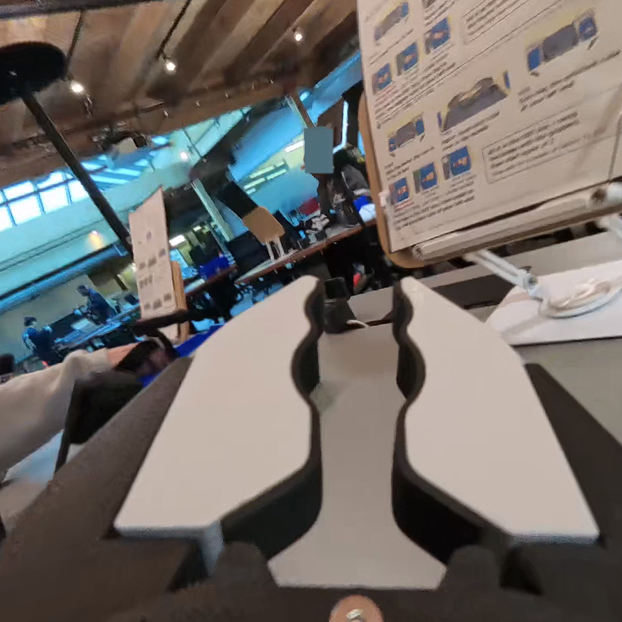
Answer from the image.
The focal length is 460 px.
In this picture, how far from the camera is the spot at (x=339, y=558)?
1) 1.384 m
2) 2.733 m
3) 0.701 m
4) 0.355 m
4
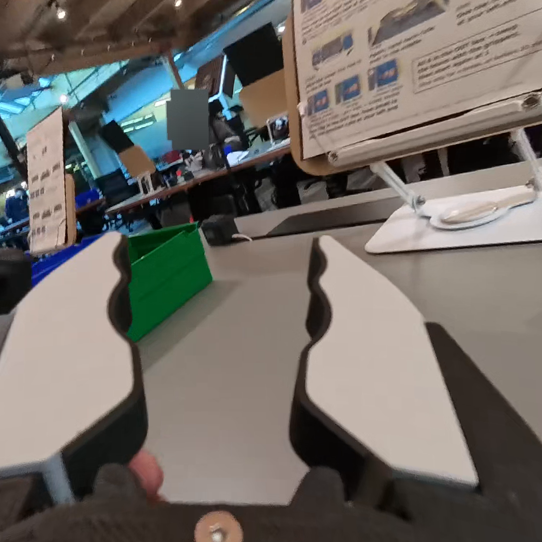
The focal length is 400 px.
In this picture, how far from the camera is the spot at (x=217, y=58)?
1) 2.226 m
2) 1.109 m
1
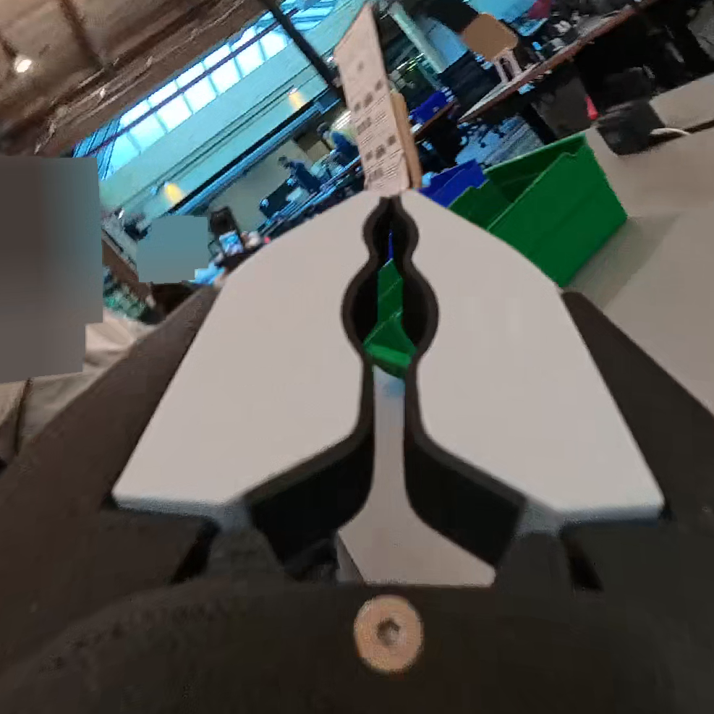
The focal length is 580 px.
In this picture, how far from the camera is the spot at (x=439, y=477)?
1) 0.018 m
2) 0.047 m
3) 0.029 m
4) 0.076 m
4
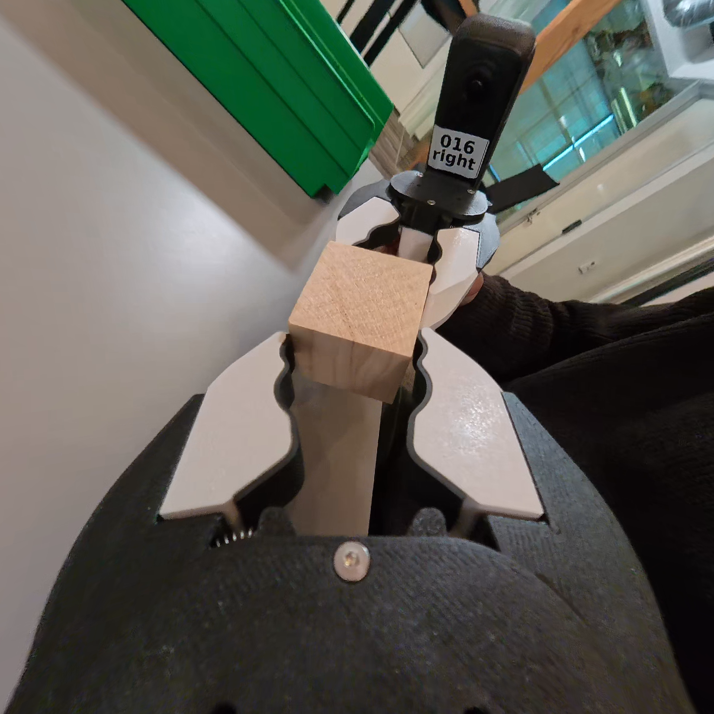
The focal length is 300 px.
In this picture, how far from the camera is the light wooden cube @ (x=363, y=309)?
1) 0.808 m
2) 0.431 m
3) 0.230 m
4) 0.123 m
4
